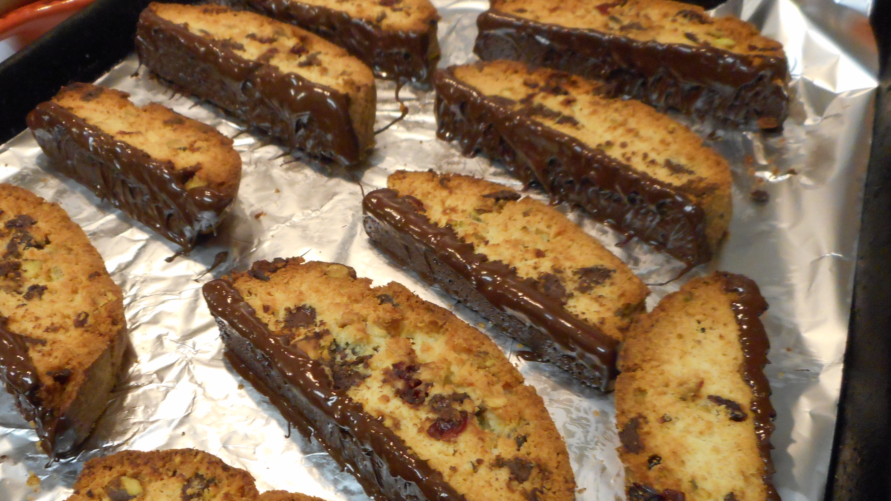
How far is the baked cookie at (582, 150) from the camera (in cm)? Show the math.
Edges: (438, 70), (730, 220)
Physical span ≈ 11.5 cm
Apparent span = √((730 - 438)² + (220 - 70)²) = 328 px
Focal length ≈ 890 px
Depth = focal length × physical span / apparent span = 890 × 11.5 / 328 = 31.2 cm
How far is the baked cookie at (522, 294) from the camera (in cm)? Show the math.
Edges: (364, 198), (615, 362)
Physical span ≈ 9.1 cm
Apparent span = √((615 - 364)² + (362 - 198)²) = 300 px
Depth = focal length × physical span / apparent span = 890 × 9.1 / 300 = 27.0 cm
